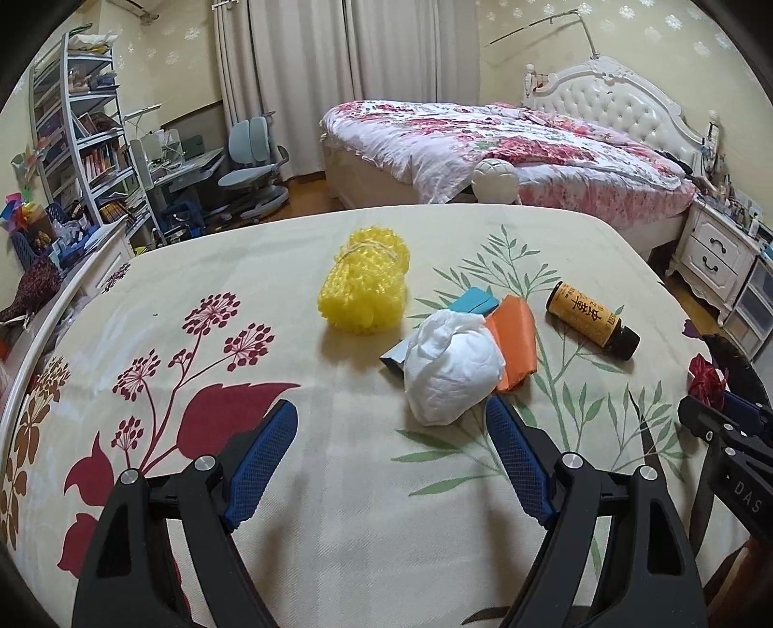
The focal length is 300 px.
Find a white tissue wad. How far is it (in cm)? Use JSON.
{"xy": [454, 363], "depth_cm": 12.5}
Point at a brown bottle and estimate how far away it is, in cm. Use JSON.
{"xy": [580, 312], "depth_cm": 16.4}
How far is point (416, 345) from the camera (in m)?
0.136
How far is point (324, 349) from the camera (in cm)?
18.2
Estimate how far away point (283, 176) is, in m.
2.374
